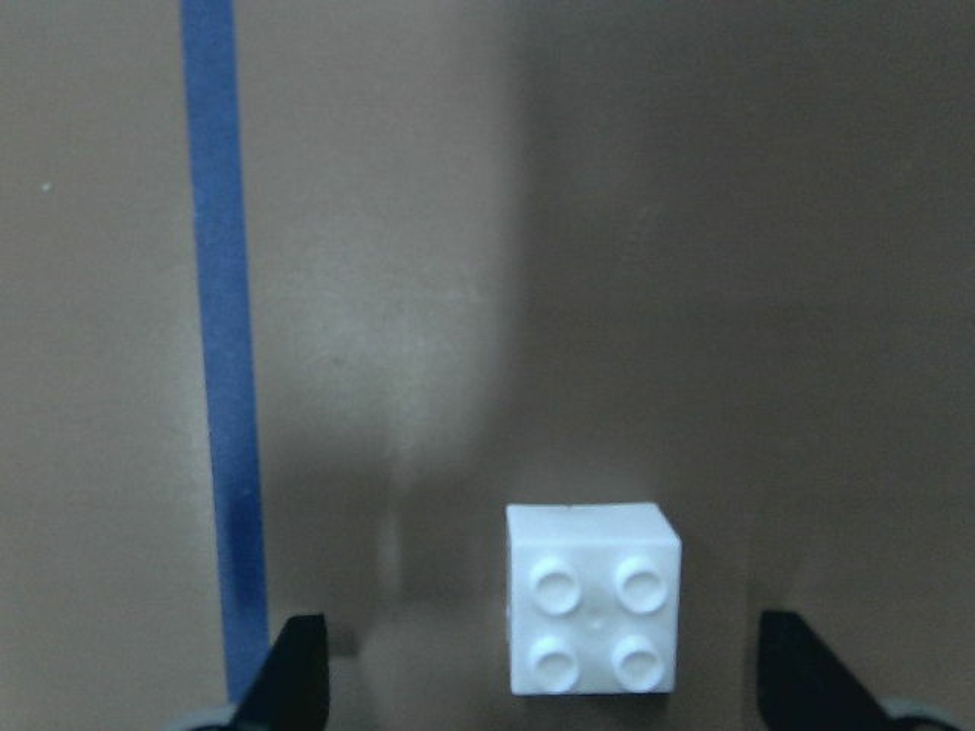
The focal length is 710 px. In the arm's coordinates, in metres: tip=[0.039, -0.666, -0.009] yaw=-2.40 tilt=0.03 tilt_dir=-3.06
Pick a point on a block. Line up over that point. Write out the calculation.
Block: pixel (594, 570)
Where the gripper would land: (546, 621)
Gap right in the picture ≈ 0.008 m
Gap up in the picture ≈ 0.020 m
Picture right, in the arm's axes = (cos(yaw), sin(yaw)) = (cos(-2.40), sin(-2.40)) = (-0.737, -0.675)
Picture up, in the arm's axes = (-sin(yaw), cos(yaw)) = (0.675, -0.737)
Move = gap right × picture right + gap up × picture up = 0.008 × (-0.737, -0.675) + 0.020 × (0.675, -0.737) = (0.008, -0.020) m
Goal = tip + move = (0.039, -0.666) + (0.008, -0.020) = (0.047, -0.686) m
Length of the move = √(0.008² + (-0.020)²) = 0.022 m
Lined up to begin with (within 0.02 m)? 0.022 ≥ 0.02, so no
